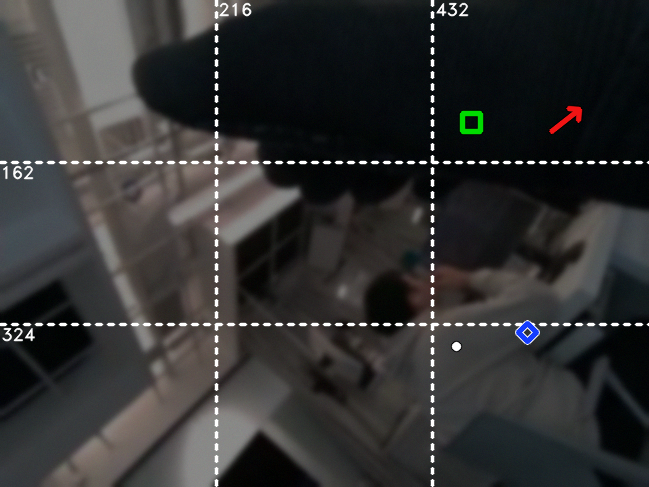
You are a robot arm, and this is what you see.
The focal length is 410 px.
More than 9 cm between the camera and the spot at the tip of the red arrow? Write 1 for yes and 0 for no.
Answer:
0
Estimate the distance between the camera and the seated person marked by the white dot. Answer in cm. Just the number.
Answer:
98.1
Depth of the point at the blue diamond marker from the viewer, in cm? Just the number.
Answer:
94.6
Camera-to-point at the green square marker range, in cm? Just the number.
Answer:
6.1
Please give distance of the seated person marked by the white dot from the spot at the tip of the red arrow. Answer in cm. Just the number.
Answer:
100.8
